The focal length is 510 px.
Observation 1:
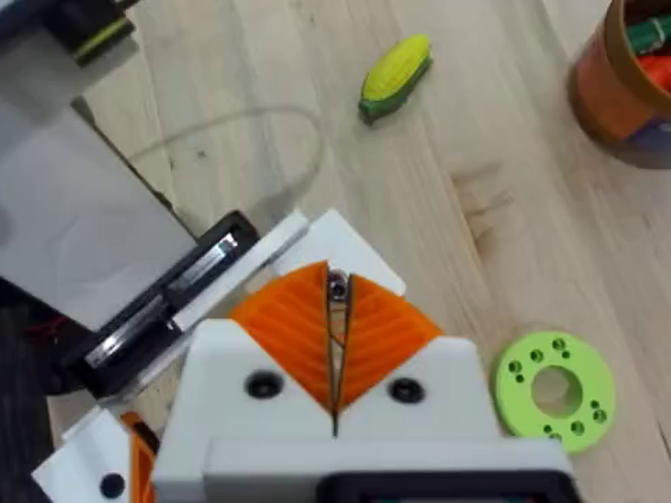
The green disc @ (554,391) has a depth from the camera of 40.2 cm.
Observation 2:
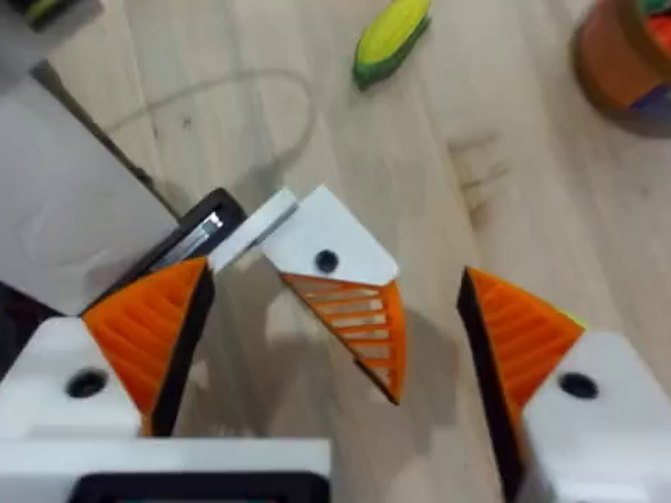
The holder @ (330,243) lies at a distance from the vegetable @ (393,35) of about 24.9 cm.
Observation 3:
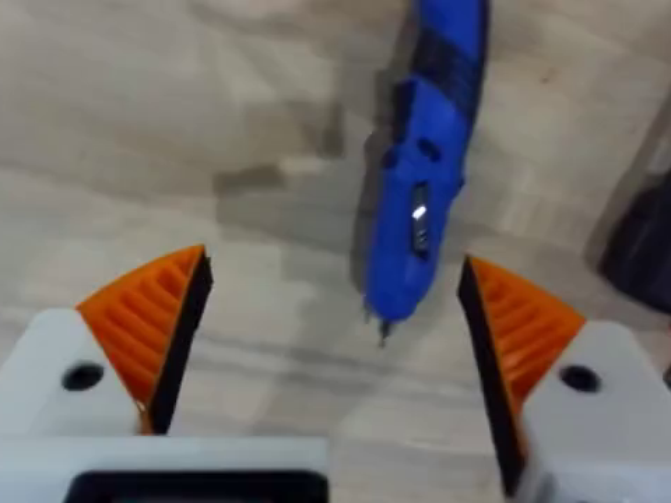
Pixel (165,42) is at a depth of 30.4 cm.
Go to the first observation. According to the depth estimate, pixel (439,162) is 44.1 cm from the camera.
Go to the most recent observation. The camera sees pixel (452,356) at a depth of 40.2 cm.
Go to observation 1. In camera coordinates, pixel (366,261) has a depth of 23.5 cm.
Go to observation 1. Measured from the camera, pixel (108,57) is 14.8 cm away.
